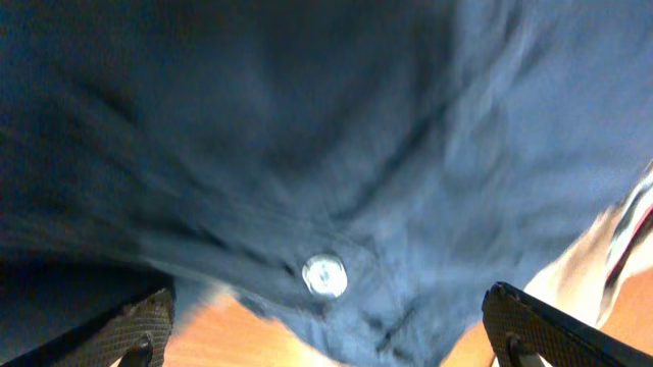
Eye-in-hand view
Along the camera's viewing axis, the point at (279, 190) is 14.4 centimetres out.
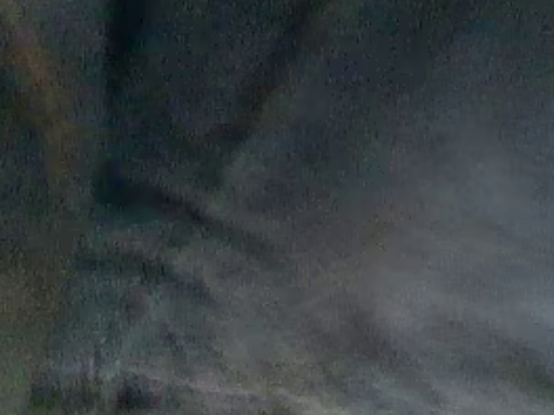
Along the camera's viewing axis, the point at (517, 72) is 7.5 centimetres out.
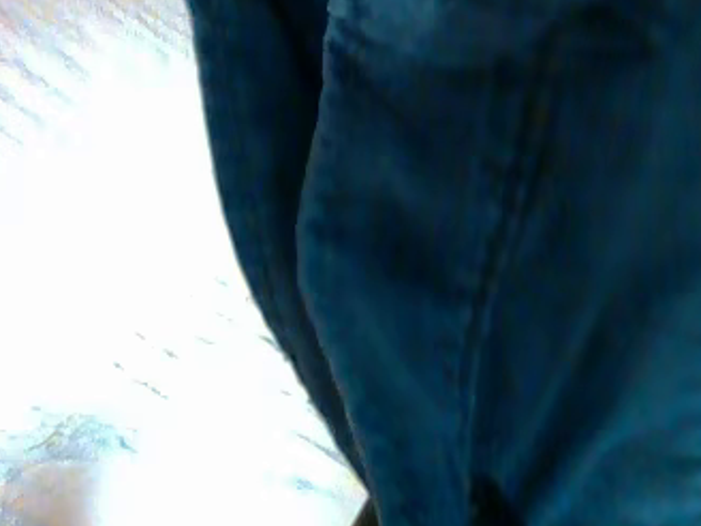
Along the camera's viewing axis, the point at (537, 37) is 13.0 centimetres out.
